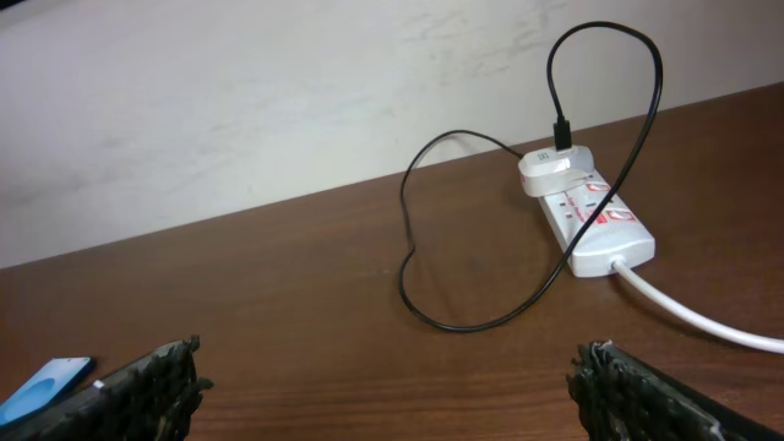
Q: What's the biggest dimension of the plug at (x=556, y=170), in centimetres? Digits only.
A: 6.8
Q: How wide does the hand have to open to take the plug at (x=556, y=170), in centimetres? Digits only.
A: 4.6
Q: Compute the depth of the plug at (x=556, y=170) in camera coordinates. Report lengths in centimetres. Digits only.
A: 38.5
